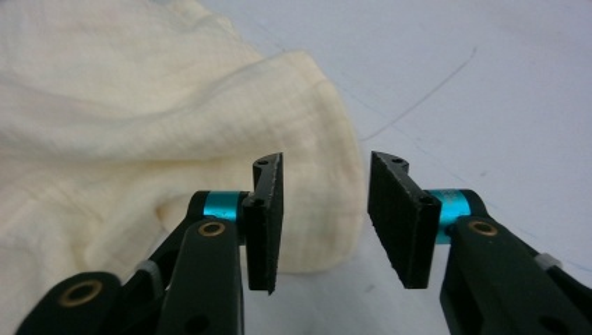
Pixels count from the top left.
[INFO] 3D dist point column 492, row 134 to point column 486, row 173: 2.8 cm
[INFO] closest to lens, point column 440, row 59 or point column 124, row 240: point column 124, row 240
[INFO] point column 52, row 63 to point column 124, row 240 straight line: 16.8 cm
